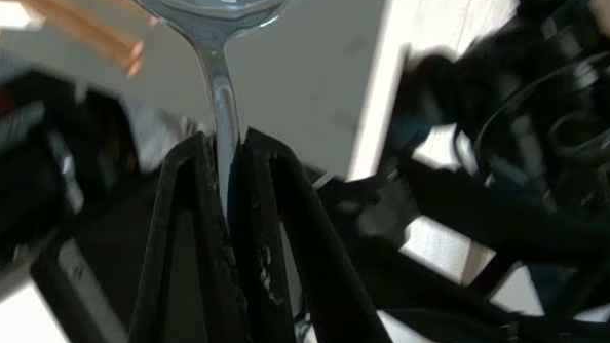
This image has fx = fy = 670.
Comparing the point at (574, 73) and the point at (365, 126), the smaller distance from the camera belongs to the point at (365, 126).
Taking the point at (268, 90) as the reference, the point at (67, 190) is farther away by 22.8 inches.
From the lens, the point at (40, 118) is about 31.0 inches away.
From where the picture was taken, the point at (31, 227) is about 33.1 inches away.
